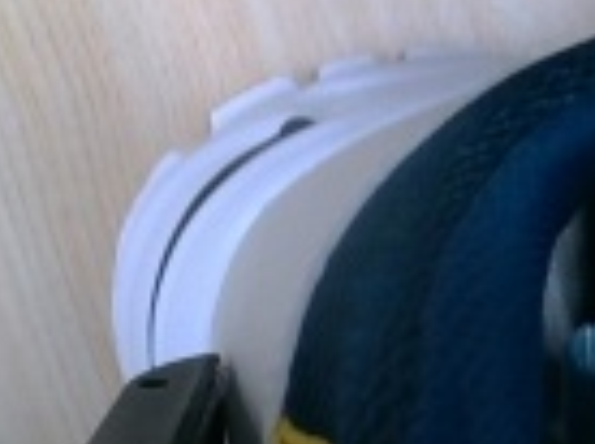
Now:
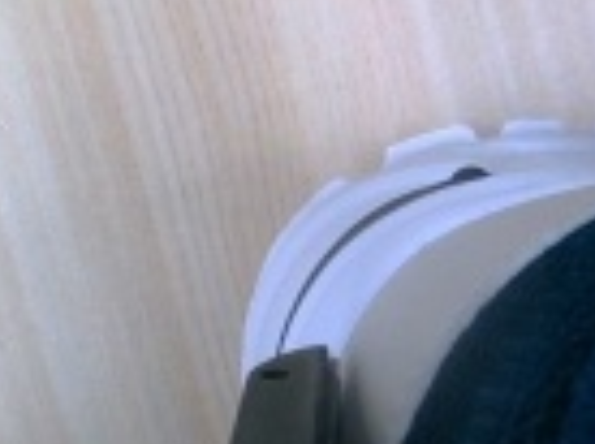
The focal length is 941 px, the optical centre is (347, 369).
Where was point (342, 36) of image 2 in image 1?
[165, 16]
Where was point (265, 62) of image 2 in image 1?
[83, 47]
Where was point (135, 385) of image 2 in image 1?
out of view
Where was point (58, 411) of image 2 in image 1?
out of view
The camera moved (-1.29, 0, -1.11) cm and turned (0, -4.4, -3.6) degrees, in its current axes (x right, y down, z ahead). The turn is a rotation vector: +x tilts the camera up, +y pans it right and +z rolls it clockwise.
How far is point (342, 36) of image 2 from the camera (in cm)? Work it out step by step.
Same point in image 1: (165, 16)
Lens distortion: small
Without the rotation = (165, 16) rotated by (0, 4.4, 3.6) degrees = (261, 11)
Disparity in x = 261 - 342 = -81 px
Pixels from centre = 261 - 347 = -86 px
Depth = (focal length * move right - pixels from centre * move ahead) / disparity = (941 * (-1.29) - (-86) * (-1.11)) / (-81) = (-1213.89 - 95.46) / (-81) = -1309.35 / (-81) = 16.2 cm
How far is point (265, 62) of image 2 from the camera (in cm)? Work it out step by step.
Same point in image 1: (83, 47)
Lens distortion: small
Without the rotation = (83, 47) rotated by (0, 4.4, 3.6) degrees = (180, 39)
Disparity in x = 180 - 265 = -85 px
Pixels from centre = 180 - 347 = -167 px
Depth = (focal length * move right - pixels from centre * move ahead) / disparity = (941 * (-1.29) - (-167) * (-1.11)) / (-85) = (-1213.89 - 185.37) / (-85) = -1399.26 / (-85) = 16.5 cm
